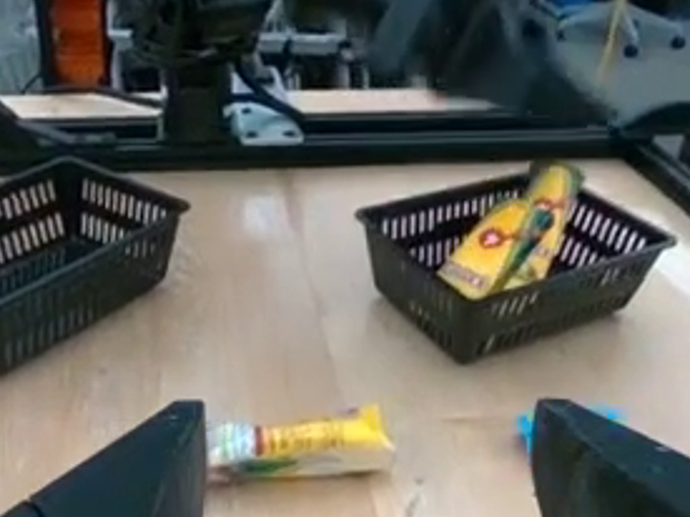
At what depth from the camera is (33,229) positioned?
510 millimetres

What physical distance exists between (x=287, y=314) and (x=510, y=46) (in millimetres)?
194

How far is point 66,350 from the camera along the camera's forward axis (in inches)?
17.33

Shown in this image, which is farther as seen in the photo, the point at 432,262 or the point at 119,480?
the point at 432,262

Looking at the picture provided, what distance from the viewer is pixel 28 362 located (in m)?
0.426

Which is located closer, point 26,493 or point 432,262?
point 26,493

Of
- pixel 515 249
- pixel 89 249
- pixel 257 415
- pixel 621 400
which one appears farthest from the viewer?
pixel 89 249

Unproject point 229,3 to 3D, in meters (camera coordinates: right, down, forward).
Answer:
(-0.083, -0.180, 0.583)

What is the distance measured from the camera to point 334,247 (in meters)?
0.561

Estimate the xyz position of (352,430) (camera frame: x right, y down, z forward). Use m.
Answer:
(0.003, 0.077, 0.363)

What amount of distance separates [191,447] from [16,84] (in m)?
3.052

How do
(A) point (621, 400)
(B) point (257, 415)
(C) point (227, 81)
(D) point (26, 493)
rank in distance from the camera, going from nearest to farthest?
(D) point (26, 493)
(B) point (257, 415)
(A) point (621, 400)
(C) point (227, 81)

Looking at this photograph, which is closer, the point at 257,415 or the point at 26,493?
the point at 26,493

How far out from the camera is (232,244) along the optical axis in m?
0.555

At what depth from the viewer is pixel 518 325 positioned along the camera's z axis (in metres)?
0.454

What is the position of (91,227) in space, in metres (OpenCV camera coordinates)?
(-0.167, -0.020, 0.527)

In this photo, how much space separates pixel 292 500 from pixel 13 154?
0.394 m

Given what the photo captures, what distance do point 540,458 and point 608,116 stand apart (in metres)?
0.399

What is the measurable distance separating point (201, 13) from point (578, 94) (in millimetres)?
278

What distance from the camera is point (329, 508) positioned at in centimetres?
35.5

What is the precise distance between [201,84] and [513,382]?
1.109ft

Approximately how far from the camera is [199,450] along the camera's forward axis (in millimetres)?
95

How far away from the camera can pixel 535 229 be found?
0.488 meters
